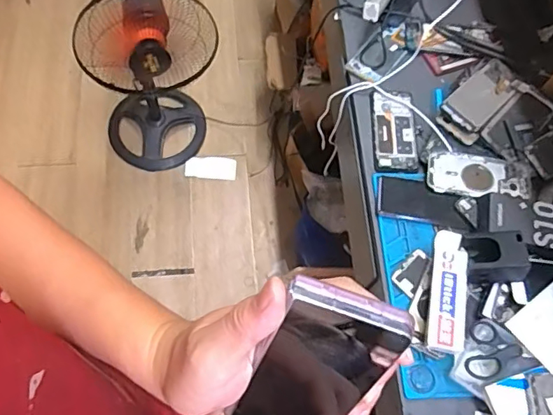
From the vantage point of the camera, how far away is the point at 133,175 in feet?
5.33

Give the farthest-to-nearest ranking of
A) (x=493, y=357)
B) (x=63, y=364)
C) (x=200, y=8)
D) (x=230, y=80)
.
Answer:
(x=230, y=80)
(x=200, y=8)
(x=493, y=357)
(x=63, y=364)

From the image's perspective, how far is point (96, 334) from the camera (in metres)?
0.33

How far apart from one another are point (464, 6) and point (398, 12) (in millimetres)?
163

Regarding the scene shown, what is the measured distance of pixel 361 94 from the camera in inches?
35.53

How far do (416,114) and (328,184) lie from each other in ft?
1.64

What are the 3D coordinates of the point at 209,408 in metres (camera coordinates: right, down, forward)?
(-0.038, 0.113, 0.284)

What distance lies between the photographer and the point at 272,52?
1565mm

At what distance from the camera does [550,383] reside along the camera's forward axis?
0.67 metres

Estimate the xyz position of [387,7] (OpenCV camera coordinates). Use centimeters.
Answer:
(20.6, -37.1, 94.7)

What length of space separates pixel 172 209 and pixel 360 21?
0.89 meters

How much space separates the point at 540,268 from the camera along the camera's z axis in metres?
0.76

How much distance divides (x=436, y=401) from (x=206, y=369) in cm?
53.9

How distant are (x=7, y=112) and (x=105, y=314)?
5.176 ft

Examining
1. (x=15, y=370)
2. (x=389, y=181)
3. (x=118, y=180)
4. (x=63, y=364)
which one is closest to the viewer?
(x=15, y=370)

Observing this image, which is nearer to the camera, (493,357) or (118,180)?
(493,357)

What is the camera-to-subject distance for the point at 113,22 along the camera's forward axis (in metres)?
1.14

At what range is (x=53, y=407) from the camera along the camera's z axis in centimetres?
27.6

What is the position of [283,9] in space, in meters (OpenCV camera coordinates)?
(0.023, -0.684, 1.755)

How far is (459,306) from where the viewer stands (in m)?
0.71

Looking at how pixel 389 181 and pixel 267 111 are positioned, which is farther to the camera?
pixel 267 111

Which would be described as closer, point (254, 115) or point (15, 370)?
point (15, 370)

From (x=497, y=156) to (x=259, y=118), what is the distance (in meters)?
1.00
